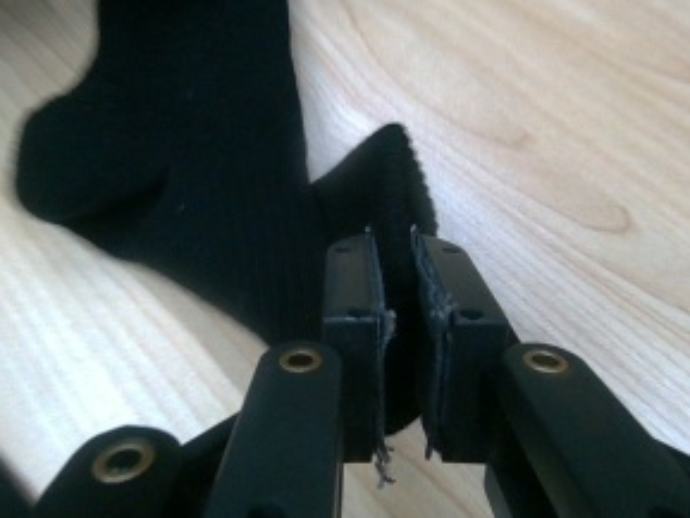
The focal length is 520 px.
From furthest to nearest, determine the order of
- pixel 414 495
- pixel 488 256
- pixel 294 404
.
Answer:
pixel 488 256
pixel 414 495
pixel 294 404

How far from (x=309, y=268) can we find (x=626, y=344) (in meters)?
0.094

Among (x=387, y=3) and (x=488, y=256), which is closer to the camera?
(x=488, y=256)

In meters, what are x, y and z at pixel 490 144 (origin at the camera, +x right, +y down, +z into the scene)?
(0.050, -0.039, 0.177)

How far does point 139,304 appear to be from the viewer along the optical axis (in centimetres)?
16.3

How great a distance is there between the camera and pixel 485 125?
180 mm

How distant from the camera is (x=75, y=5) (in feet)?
0.719

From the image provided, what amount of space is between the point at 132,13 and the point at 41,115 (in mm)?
56

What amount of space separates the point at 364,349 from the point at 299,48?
0.158 m

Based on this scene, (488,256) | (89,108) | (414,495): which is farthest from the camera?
(89,108)

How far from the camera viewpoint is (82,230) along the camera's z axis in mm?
175

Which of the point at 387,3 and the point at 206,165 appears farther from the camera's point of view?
the point at 387,3

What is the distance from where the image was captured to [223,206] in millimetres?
151

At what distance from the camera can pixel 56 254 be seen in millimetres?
172

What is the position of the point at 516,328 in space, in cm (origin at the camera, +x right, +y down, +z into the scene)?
(5.0, 2.0, 15.2)

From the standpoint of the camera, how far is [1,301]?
16.7 cm

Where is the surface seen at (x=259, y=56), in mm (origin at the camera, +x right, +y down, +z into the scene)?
(-31, -74, 188)

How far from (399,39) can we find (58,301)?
0.504ft

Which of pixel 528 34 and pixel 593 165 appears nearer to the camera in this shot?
pixel 593 165

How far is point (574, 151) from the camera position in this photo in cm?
17.4

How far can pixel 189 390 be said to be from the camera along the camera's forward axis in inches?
5.96

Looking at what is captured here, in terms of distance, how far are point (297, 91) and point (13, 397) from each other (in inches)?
5.34

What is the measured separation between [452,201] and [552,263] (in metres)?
0.036
